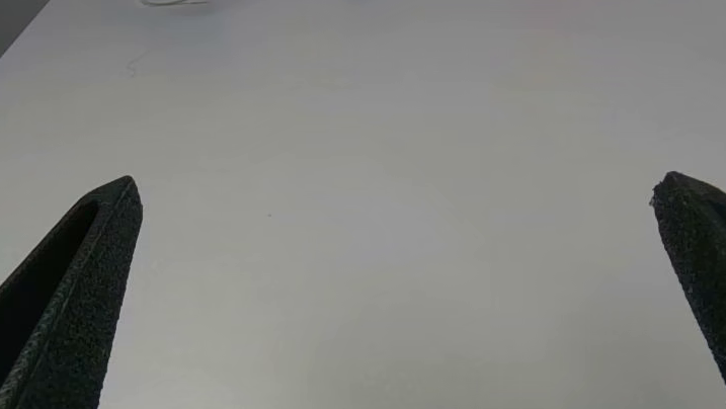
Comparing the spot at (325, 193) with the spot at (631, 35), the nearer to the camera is the spot at (325, 193).
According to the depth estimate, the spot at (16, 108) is 41.0 centimeters from the camera.
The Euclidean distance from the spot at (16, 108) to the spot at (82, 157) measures 8.3 centimeters.
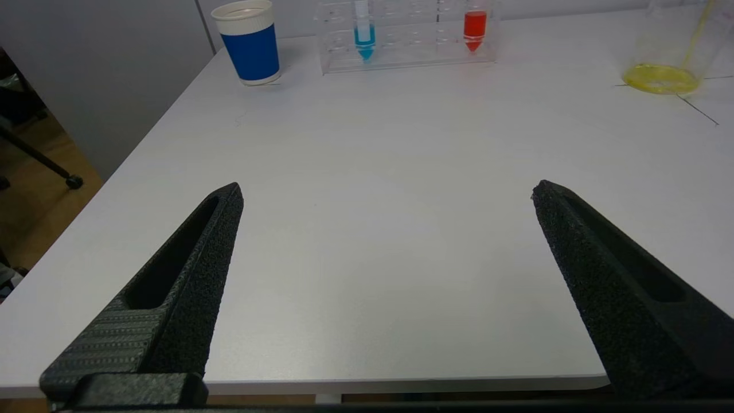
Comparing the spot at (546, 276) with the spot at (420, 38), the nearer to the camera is the spot at (546, 276).
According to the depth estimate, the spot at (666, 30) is 38.3 centimeters from the camera.
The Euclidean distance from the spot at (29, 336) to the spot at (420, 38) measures 51.0 centimeters.
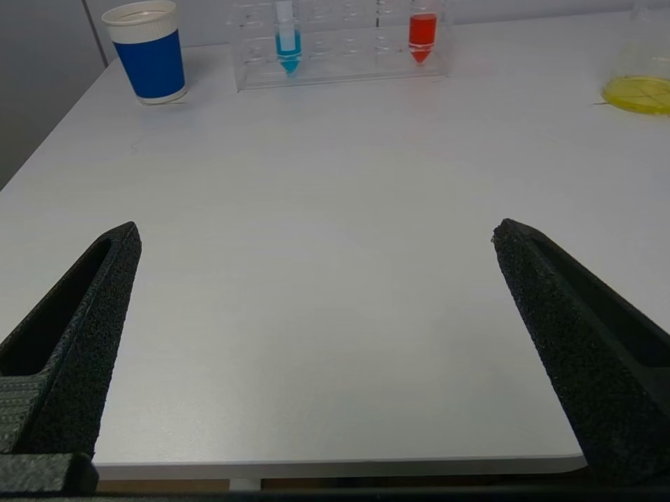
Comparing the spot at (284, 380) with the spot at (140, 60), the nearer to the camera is the spot at (284, 380).
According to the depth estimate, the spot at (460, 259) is 29.9 centimeters from the camera.
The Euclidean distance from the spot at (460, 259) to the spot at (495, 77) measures 29.1 centimeters.
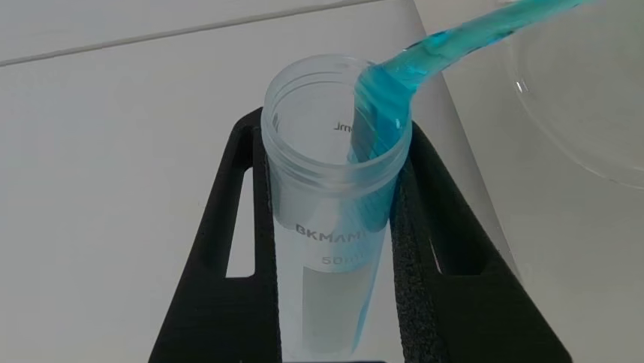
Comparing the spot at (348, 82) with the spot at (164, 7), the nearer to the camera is the spot at (348, 82).
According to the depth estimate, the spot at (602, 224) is 27.8 centimeters from the camera.
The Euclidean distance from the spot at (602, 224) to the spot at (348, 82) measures 21.9 centimeters.
